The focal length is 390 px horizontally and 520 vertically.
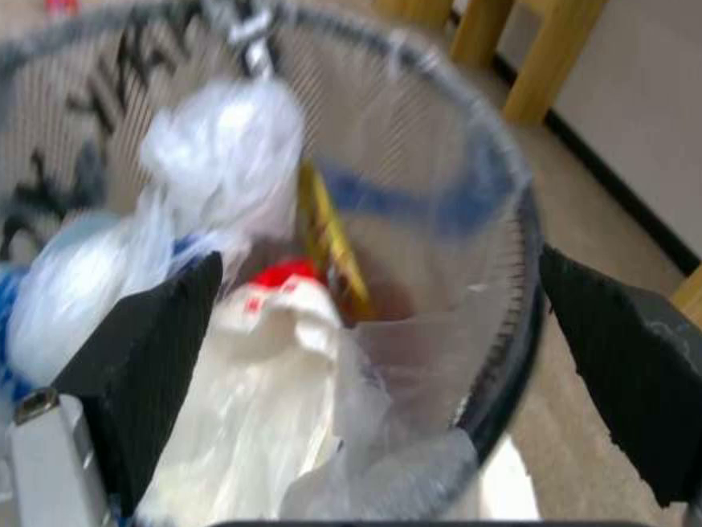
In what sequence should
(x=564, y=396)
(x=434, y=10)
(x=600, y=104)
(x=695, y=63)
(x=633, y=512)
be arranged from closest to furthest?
(x=633, y=512) < (x=564, y=396) < (x=695, y=63) < (x=600, y=104) < (x=434, y=10)

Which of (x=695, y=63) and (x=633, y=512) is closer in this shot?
(x=633, y=512)

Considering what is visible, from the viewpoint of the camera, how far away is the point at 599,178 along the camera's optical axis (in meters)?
1.262

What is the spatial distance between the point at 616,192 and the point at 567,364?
0.774 metres

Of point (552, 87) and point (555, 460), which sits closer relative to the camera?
point (555, 460)

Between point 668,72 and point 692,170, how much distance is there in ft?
0.741

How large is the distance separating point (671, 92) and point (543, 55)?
1.177ft

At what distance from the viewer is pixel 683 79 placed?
3.584 ft

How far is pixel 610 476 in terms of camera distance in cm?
56.5

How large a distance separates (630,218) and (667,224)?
10.2 centimetres

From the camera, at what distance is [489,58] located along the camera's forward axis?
1.549 metres

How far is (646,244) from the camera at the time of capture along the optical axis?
41.71 inches

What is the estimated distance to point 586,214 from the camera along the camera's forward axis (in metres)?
1.056

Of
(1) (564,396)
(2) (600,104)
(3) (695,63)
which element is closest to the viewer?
(1) (564,396)

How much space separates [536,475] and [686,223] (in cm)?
95.8

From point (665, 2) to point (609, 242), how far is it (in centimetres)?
59.4

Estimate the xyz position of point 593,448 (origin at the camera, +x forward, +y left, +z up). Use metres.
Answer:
(0.586, -0.369, -0.212)

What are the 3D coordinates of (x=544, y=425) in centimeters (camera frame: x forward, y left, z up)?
(58.6, -29.4, -18.4)

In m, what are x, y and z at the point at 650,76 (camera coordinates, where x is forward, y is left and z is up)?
(1.163, -0.900, 0.421)

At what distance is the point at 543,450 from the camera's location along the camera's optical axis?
0.559 m

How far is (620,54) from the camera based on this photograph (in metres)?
1.232

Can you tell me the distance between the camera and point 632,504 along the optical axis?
547mm
